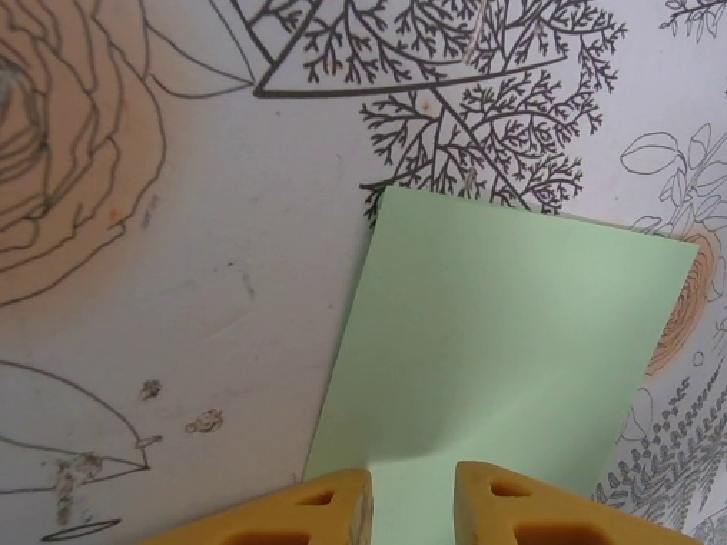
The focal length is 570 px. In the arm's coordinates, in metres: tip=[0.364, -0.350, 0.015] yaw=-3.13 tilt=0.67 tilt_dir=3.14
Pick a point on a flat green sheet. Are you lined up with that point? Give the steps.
Flat green sheet: pixel (520, 325)
Going straight down, the gripper lands at: (393, 475)
Error right in the image ≈ 0.029 m
Error up in the image ≈ 0.019 m
Image right, in the arm's axes = (cos(yaw), sin(yaw)) = (cos(-3.13), sin(-3.13)) = (-1.000, -0.012)
Image up, in the arm's axes = (-sin(yaw), cos(yaw)) = (0.012, -1.000)
Move = error right × image right + error up × image up = 0.029 × (-1.000, -0.012) + 0.019 × (0.012, -1.000) = (-0.029, -0.019) m
Target = tip + move = (0.364, -0.350) + (-0.029, -0.019) = (0.335, -0.369) m
Distance to move = √((-0.029)² + (-0.019)²) = 0.035 m
Lined up (within 0.02 m)? 0.035 ≥ 0.02, so no
